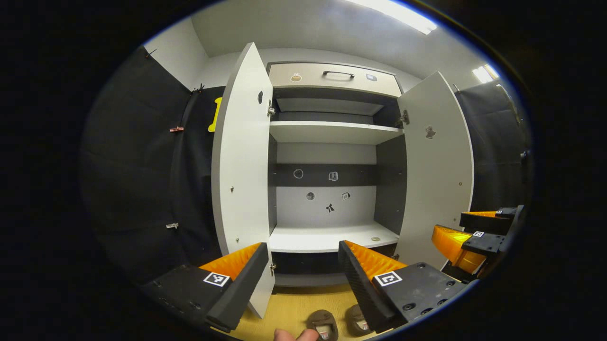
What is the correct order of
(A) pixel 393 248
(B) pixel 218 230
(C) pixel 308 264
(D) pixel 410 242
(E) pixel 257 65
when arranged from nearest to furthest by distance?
1. (B) pixel 218 230
2. (E) pixel 257 65
3. (D) pixel 410 242
4. (A) pixel 393 248
5. (C) pixel 308 264

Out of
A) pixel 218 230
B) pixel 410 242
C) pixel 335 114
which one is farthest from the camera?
pixel 335 114

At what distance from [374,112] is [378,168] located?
33.0cm

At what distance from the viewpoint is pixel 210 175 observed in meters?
0.850

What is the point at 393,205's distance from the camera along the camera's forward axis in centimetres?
52.4

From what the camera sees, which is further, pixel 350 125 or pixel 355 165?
pixel 355 165

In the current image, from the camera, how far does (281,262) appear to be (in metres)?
0.567

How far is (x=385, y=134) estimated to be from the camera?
50.3 cm

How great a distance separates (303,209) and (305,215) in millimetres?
37

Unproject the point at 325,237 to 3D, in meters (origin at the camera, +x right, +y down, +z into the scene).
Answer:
(0.085, 0.281, 0.526)

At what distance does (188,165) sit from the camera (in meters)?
0.798

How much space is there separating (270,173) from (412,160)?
0.513m

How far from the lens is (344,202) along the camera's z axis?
2.353 feet

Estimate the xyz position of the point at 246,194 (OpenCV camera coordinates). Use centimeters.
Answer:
(-11.1, 4.9, 28.0)

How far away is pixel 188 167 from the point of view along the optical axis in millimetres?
797

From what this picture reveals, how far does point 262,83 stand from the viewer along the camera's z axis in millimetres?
344

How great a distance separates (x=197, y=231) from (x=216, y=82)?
1.346m

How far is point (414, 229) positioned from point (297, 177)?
55.3 centimetres

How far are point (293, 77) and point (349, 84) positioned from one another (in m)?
0.214

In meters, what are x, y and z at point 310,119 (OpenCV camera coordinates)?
(0.037, -0.300, 0.712)

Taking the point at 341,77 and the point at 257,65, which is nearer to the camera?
the point at 257,65

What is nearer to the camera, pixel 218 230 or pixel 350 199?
pixel 218 230

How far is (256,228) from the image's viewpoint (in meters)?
0.325
